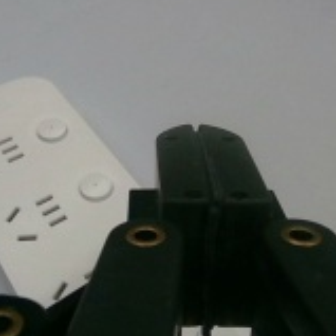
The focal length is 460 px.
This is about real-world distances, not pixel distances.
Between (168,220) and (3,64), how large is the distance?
0.261m

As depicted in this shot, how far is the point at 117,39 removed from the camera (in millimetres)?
328

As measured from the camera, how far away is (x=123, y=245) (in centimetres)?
7.0

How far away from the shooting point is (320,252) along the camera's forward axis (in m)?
0.068

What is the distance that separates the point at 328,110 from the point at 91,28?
0.176 m

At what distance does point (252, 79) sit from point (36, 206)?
0.174 metres

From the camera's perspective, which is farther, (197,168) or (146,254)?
(197,168)

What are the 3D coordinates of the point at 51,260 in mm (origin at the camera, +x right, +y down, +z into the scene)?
(-46, 37, 177)

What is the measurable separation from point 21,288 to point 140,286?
0.123 m

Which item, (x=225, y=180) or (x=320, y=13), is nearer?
(x=225, y=180)

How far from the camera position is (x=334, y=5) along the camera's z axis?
37.1 cm

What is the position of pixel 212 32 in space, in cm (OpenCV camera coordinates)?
(3.2, -9.9, 33.9)

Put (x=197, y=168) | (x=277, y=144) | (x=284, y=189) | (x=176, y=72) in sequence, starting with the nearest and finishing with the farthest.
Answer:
(x=197, y=168) < (x=284, y=189) < (x=277, y=144) < (x=176, y=72)

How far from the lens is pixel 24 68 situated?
0.991ft

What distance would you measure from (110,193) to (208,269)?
0.124 meters

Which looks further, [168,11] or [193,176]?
[168,11]

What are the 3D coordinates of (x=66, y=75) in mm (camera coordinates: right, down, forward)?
(-66, -60, 300)

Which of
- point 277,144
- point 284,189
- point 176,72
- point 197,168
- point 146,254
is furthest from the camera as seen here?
point 176,72

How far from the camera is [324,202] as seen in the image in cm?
24.1

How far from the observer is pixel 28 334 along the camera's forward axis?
0.056 metres

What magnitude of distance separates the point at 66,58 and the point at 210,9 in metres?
0.123

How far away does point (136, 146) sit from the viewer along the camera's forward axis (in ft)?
0.855

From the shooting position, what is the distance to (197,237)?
8.0 cm
